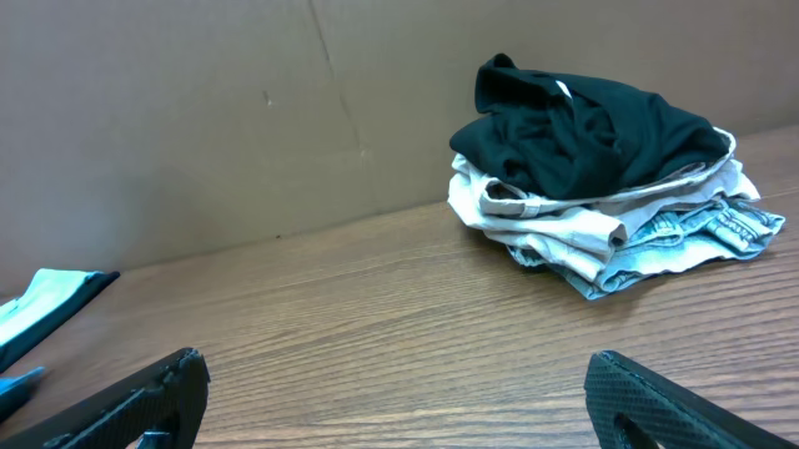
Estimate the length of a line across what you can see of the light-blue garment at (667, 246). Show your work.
Physical size ≈ 5.1 cm
Edges: (659, 214), (674, 272)
Size in pixels = √((674 − 659)² + (272 − 214)²) = 60 px
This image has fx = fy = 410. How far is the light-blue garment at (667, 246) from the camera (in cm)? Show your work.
Distance from the camera = focal length × physical size ÷ size in pixels = 410 × 5.1 ÷ 60 = 34.9 cm
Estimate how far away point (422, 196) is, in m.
0.63
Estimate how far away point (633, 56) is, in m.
0.51
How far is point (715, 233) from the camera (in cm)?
34.8
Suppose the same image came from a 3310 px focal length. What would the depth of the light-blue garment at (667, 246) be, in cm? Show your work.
Distance from the camera = focal length × physical size ÷ size in pixels = 3310 × 5.1 ÷ 60 = 281.4 cm
